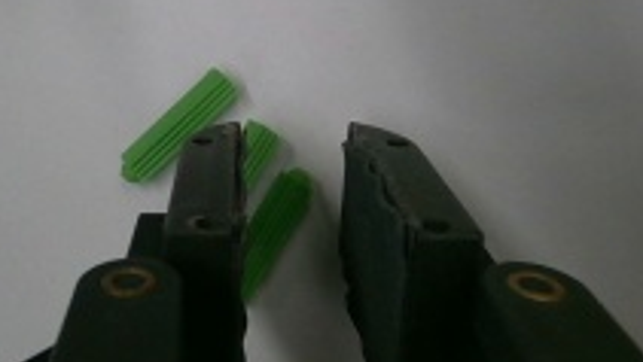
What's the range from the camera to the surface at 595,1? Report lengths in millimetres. 123
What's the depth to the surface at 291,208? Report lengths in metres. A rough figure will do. 0.11
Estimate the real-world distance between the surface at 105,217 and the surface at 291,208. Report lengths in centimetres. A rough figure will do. 3
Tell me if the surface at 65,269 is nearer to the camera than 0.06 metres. nope
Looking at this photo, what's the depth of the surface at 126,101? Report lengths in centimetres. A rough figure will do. 12
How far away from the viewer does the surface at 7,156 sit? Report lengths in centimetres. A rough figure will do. 12
